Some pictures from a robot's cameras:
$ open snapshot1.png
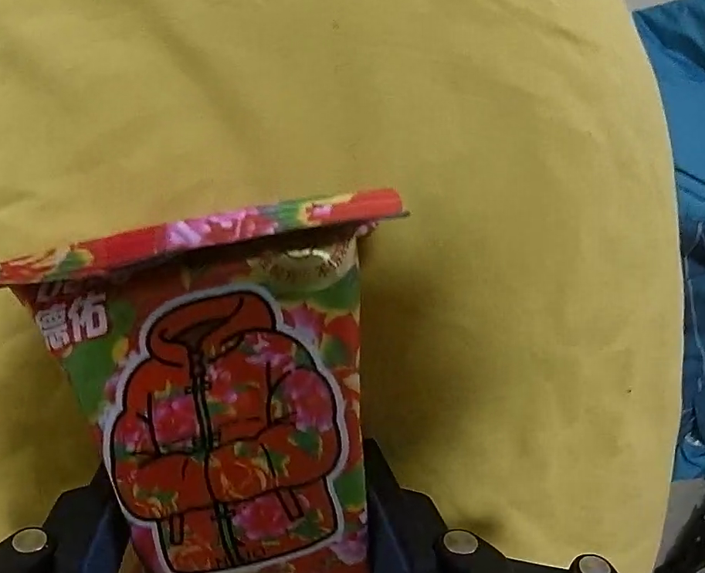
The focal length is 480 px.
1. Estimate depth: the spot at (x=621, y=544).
12.1 cm
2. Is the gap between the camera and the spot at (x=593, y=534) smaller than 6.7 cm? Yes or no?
no
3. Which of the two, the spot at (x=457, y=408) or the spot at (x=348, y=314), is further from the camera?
the spot at (x=457, y=408)
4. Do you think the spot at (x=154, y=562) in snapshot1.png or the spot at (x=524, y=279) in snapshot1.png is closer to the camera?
the spot at (x=154, y=562) in snapshot1.png
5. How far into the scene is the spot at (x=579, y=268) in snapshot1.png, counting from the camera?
10.7 cm
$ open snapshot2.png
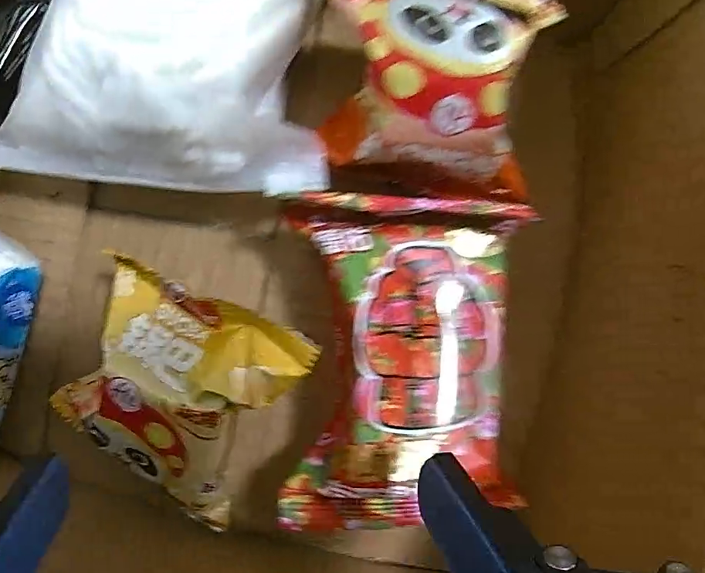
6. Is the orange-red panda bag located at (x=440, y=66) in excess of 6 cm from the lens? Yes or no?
yes
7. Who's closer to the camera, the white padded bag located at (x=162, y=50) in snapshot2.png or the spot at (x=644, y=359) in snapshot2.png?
the white padded bag located at (x=162, y=50) in snapshot2.png
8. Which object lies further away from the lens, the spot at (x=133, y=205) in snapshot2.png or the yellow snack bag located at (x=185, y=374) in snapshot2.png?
the spot at (x=133, y=205) in snapshot2.png
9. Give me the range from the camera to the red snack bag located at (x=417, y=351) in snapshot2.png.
13.5 cm
